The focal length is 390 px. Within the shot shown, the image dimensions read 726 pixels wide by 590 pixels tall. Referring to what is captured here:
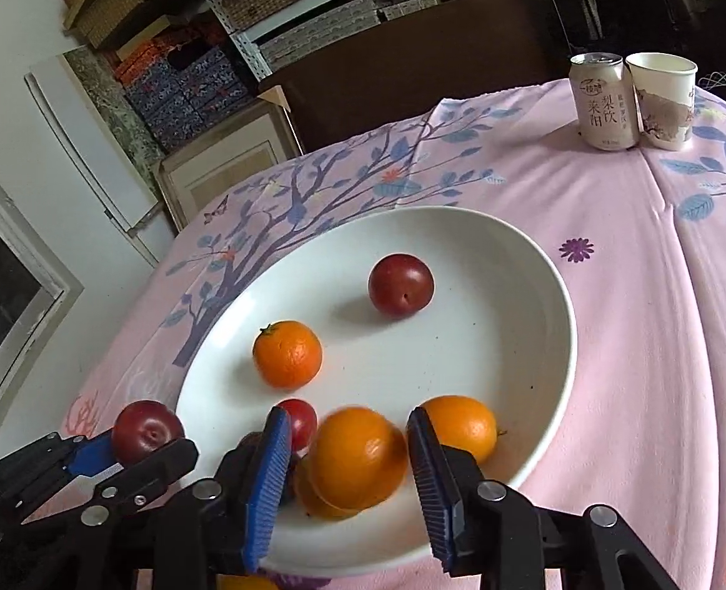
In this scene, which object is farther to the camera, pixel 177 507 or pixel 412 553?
pixel 412 553

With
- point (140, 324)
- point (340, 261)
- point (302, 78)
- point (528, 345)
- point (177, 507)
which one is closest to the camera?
point (177, 507)

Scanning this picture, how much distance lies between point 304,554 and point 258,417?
0.12 metres

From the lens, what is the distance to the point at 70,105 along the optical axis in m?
1.02

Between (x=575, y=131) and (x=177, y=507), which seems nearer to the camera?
(x=177, y=507)

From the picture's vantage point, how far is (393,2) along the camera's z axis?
922mm

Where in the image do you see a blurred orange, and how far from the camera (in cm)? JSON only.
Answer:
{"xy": [357, 457], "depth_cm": 12.3}

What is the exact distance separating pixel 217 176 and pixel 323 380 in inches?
49.29

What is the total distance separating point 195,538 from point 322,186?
48.3cm

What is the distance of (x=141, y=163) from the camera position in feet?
4.42

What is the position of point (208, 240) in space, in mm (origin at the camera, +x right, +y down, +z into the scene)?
(-235, -86, 554)

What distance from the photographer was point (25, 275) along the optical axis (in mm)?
981

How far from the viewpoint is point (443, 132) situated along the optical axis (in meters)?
0.46

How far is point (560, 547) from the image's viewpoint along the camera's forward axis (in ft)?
0.20

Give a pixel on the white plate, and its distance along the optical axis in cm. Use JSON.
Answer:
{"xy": [541, 269], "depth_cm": 19.6}

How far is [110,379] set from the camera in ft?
1.25

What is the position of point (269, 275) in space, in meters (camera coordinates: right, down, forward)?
(-0.078, -0.016, 0.314)

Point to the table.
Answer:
(690,332)

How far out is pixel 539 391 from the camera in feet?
0.51

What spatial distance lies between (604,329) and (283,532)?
0.668 ft
